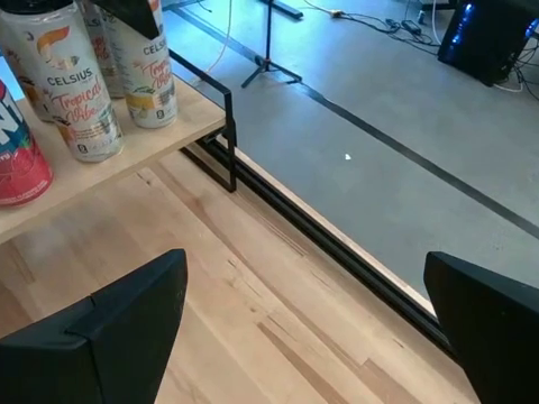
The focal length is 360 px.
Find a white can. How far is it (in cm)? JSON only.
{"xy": [45, 23], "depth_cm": 27.7}
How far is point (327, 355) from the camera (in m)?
0.418
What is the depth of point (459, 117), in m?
2.240
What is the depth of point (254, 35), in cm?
277.2
